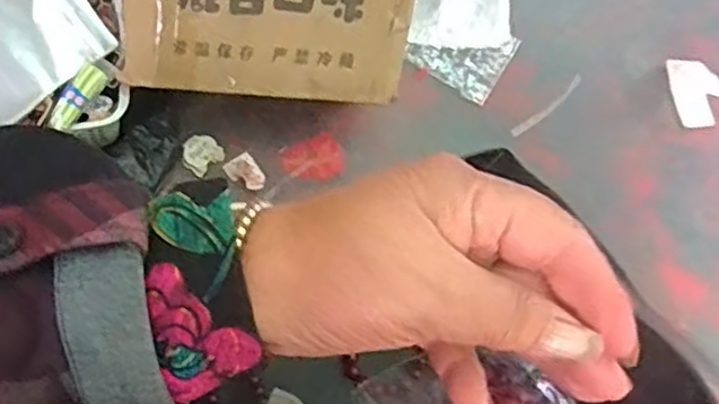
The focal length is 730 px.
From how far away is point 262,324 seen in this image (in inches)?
9.25

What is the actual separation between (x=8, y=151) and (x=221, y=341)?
18.0 centimetres

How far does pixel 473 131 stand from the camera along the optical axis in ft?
3.000

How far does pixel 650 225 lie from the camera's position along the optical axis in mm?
929

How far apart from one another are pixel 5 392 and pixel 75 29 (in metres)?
0.578

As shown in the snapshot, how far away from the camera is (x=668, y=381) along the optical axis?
0.686 metres

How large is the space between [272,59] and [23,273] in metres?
0.531

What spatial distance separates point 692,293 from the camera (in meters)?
0.905

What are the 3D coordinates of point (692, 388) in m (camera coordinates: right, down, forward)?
(0.257, 0.156, 0.679)

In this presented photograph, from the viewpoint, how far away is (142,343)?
224 millimetres

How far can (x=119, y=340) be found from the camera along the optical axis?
8.71 inches

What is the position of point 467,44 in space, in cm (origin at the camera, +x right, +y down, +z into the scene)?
(11.3, -18.2, 94.6)

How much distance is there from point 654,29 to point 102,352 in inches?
36.32

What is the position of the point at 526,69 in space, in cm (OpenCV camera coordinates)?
(17.8, -15.1, 95.2)

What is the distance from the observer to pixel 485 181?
24.3cm

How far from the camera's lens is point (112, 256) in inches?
8.81

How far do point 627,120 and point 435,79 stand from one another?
225 mm

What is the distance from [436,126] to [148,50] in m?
0.360
